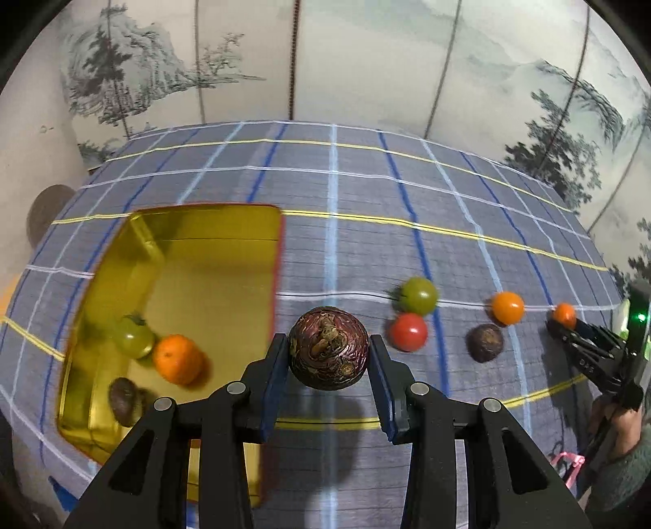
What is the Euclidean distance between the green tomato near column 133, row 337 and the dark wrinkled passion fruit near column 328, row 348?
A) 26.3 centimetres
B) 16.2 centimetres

B

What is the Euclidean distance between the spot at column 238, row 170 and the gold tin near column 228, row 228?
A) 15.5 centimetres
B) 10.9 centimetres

A

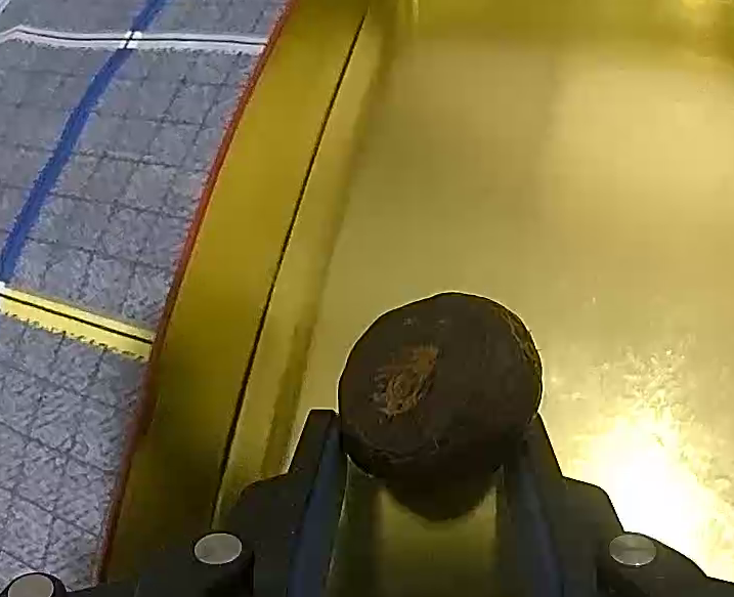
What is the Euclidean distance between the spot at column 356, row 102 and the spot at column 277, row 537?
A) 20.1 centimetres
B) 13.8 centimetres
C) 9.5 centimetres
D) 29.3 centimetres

B

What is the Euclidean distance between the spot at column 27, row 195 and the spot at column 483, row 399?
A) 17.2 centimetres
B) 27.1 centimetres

A

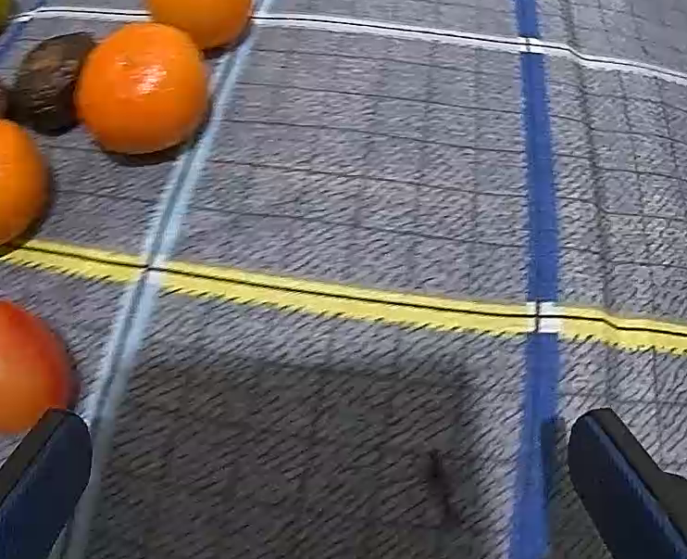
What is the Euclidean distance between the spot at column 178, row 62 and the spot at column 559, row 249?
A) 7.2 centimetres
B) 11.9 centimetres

B

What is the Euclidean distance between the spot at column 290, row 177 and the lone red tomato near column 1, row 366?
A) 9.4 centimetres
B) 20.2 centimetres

A

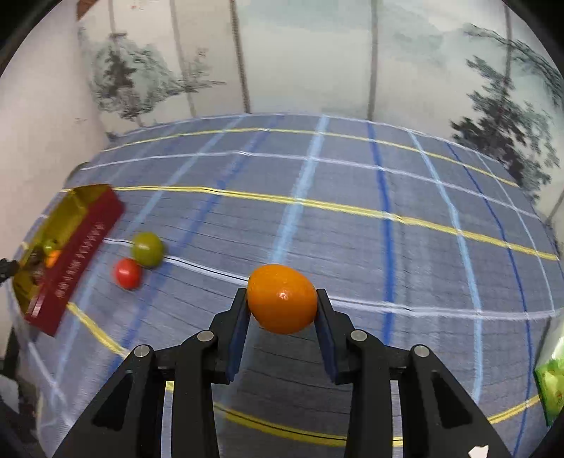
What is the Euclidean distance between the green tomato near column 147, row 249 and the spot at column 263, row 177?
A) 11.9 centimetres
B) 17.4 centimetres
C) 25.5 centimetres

B

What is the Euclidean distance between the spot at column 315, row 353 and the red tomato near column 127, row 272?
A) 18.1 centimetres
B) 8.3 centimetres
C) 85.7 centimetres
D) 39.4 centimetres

A

